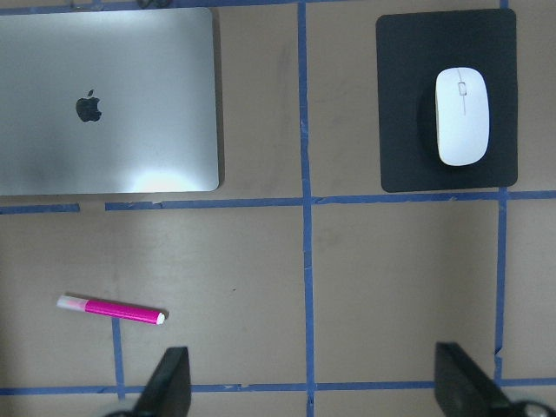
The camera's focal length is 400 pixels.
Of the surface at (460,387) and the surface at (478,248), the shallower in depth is the surface at (460,387).
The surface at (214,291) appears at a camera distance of 20 in.
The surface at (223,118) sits 19 in from the camera.
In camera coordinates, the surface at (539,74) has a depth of 19 in.
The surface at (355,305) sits 20 in from the camera.
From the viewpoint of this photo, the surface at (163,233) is 20 in away.
